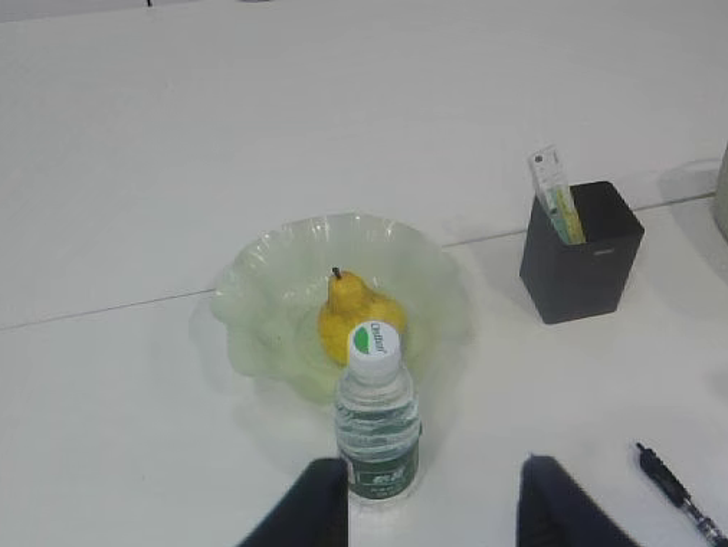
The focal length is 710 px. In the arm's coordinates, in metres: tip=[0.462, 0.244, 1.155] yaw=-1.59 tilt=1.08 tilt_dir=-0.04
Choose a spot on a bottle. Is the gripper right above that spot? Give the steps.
Bottle: at (379, 425)
Spot straight below the gripper: below the picture
Offset right in the picture ≈ -0.017 m
Offset up in the picture ≈ 0.188 m
Picture right, in the arm's axes = (cos(yaw), sin(yaw)) = (cos(-1.59), sin(-1.59)) = (-0.019, -1.000)
Picture up, in the arm's axes = (-sin(yaw), cos(yaw)) = (1.000, -0.019)
Move = offset right · picture right + offset up · picture up = -0.017 · (-0.019, -1.000) + 0.188 · (1.000, -0.019) = (0.188, 0.013) m
New position = tip + move = (0.462, 0.244) + (0.188, 0.013) = (0.650, 0.257) m
Distance to move = √(0.188² + 0.013²) = 0.188 m
Lined up (within 0.02 m)? 0.188 ≥ 0.02, so no
